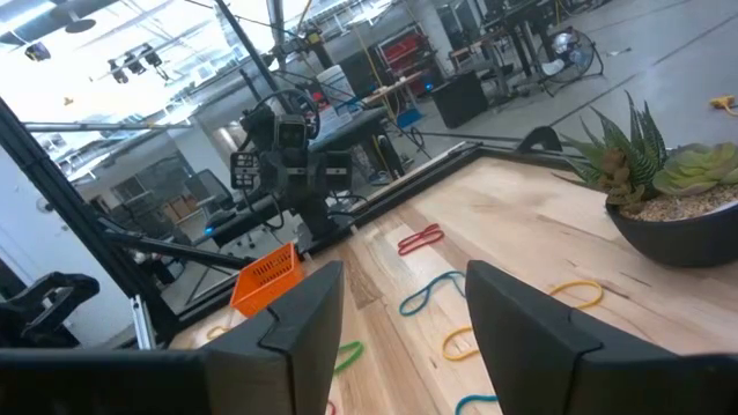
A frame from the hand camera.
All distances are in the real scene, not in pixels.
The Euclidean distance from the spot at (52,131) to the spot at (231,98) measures 1.7 m.
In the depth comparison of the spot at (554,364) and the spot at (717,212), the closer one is the spot at (554,364).
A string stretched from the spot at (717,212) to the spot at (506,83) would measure 4.7 m.
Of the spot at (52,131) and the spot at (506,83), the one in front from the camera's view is the spot at (52,131).
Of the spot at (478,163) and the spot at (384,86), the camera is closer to the spot at (478,163).
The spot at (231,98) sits 4.1 m from the camera.
